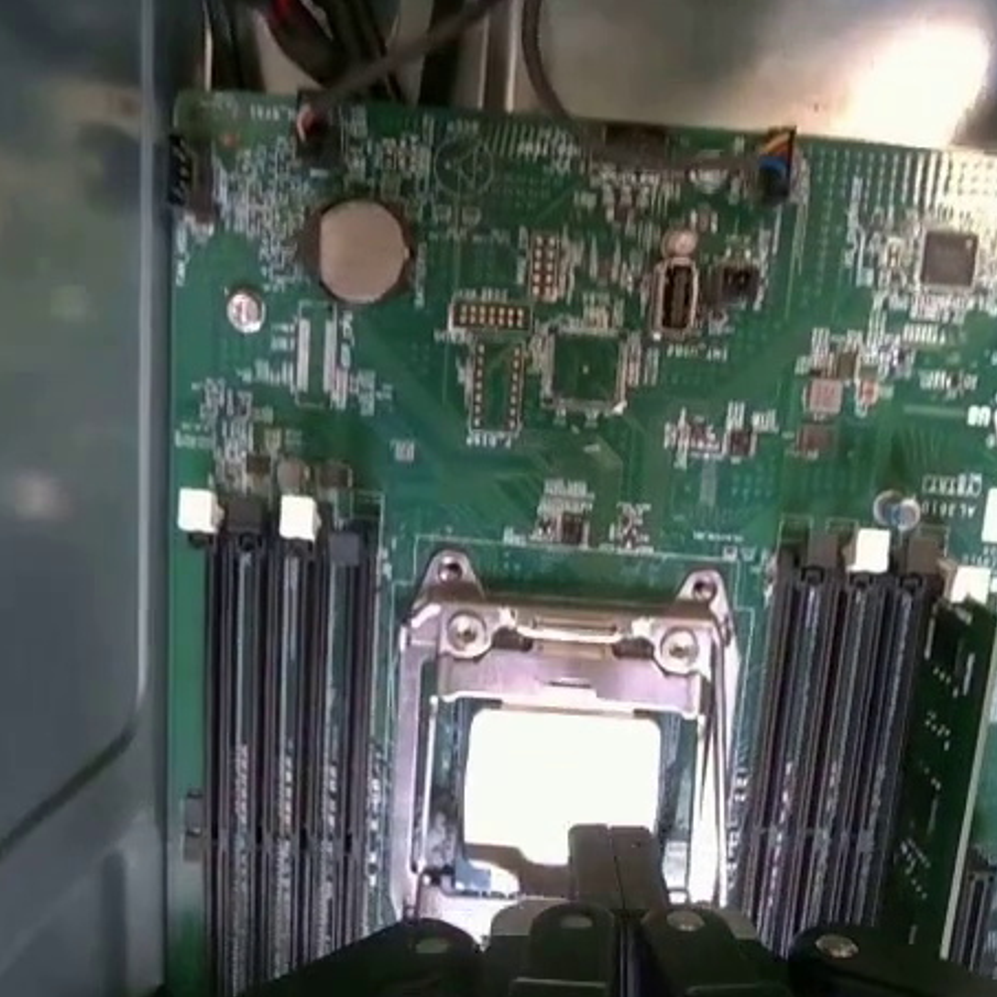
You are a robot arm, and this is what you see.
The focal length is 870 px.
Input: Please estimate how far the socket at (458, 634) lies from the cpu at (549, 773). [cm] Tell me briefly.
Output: Straight line: 3.7 centimetres.
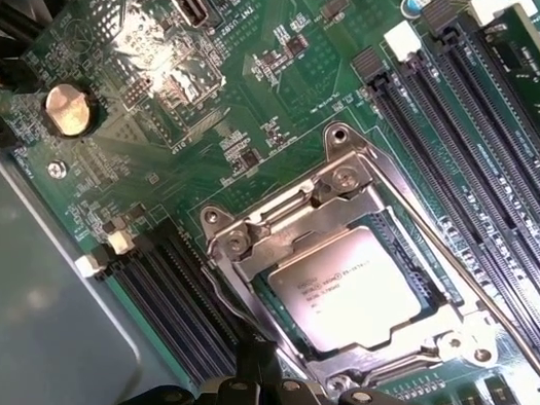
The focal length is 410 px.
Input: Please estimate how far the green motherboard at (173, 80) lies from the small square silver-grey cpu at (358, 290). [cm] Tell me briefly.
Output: Straight line: 10.1 centimetres.
